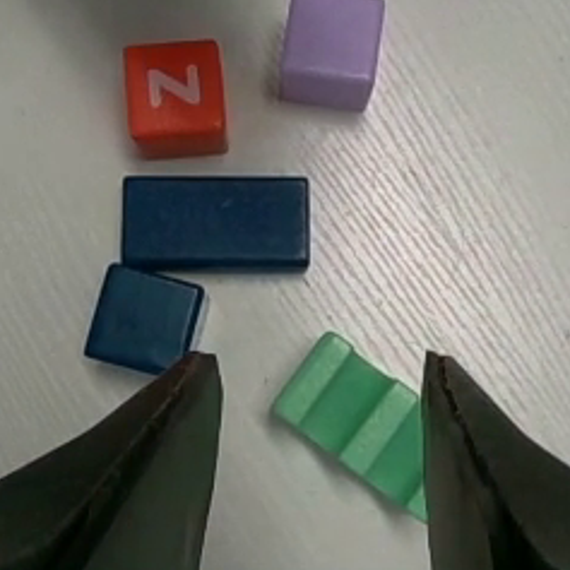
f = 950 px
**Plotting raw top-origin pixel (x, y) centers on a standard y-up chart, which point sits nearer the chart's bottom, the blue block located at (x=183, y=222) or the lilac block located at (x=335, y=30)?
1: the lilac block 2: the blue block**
1

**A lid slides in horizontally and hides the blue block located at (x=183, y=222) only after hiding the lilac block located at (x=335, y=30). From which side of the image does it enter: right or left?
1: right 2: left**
1

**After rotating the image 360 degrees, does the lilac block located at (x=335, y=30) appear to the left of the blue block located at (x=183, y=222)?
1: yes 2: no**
2

